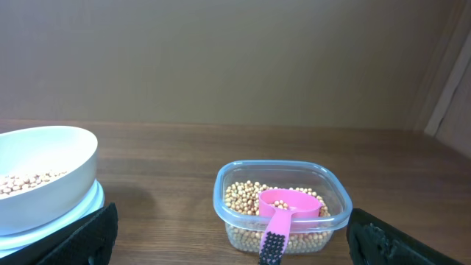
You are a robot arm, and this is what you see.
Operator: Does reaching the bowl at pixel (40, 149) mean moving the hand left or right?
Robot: Left
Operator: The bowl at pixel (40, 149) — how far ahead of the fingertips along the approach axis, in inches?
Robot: 9.1 in
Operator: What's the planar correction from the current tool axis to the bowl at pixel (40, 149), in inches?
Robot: Left: 11.2 in / down: 3.8 in
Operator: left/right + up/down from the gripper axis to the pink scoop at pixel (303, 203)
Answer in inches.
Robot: Right: 3.6 in / down: 5.7 in
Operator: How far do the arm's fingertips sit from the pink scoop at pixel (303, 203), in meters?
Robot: 0.245 m
